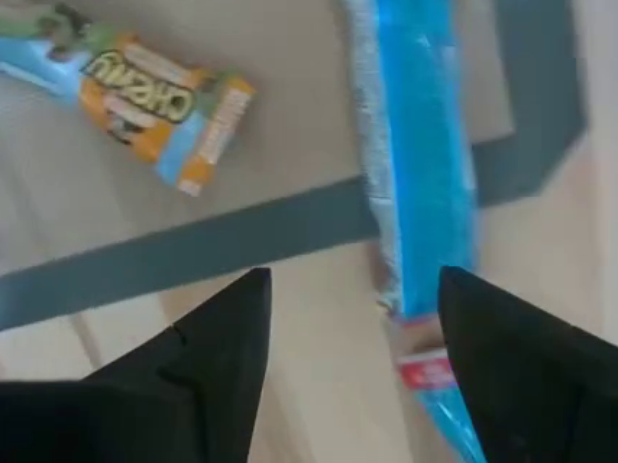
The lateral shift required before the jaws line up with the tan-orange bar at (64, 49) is 90mm left.
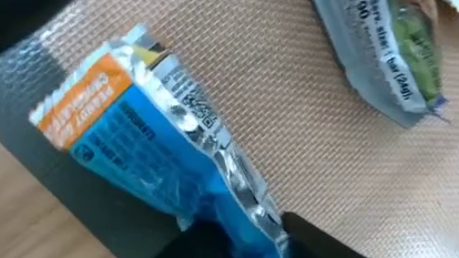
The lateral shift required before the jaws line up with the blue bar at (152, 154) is 26mm left.
